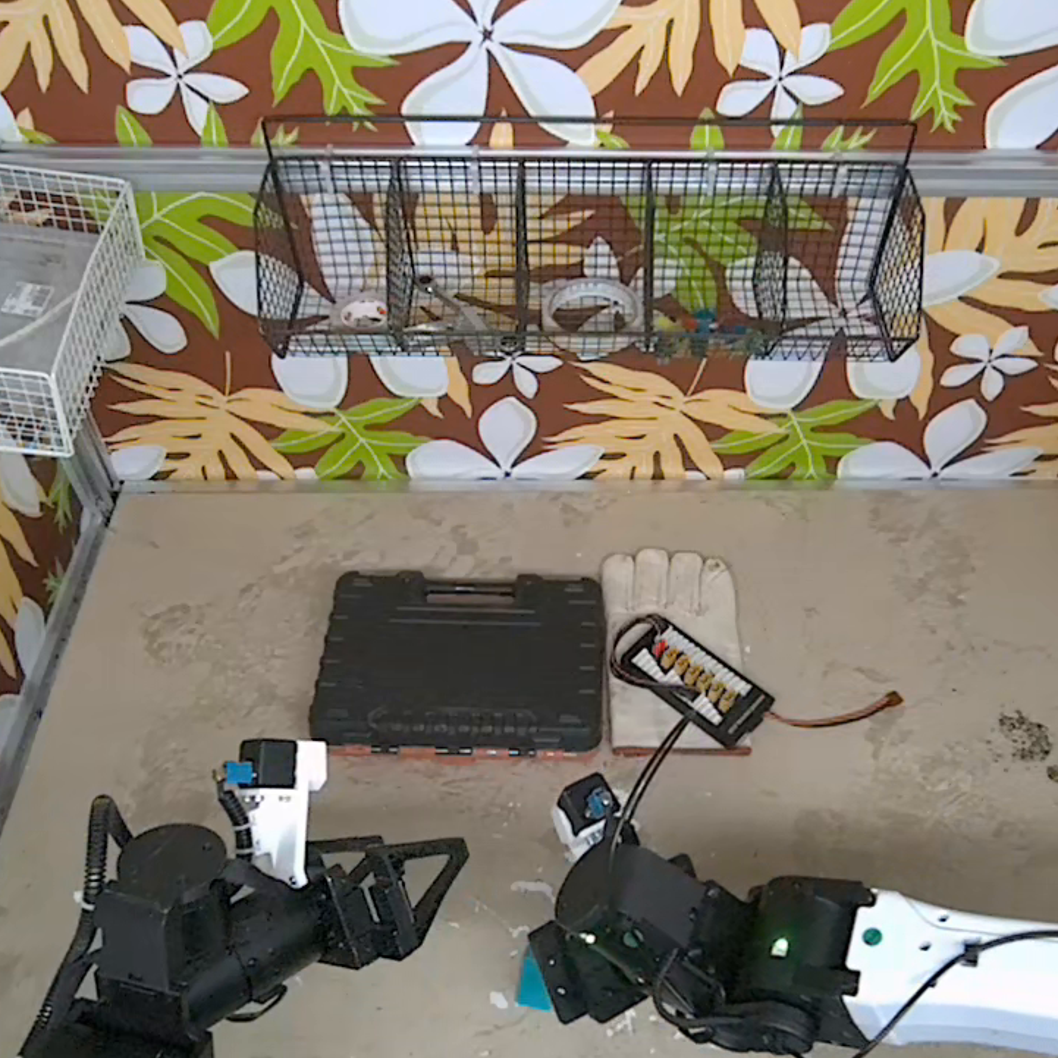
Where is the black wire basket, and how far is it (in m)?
(401, 235), 0.983 m
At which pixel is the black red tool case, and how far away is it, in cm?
(407, 669), 102.1 cm
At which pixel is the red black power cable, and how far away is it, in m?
(892, 697), 1.049 m
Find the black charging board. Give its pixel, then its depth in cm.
(650, 653), 104.5 cm
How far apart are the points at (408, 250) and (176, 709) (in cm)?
49.1
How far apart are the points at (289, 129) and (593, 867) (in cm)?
69.8
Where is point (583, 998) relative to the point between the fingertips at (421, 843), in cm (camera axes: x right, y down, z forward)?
11.0, 8.7, -5.5
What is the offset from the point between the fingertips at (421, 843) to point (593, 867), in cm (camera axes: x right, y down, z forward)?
11.4, -1.6, -13.1
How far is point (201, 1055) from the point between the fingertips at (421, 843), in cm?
20.9
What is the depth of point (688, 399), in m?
1.176
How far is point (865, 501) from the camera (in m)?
1.216
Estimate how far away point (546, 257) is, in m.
1.001
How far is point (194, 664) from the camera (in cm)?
107.9
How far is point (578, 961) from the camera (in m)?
0.686
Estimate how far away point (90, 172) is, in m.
0.919
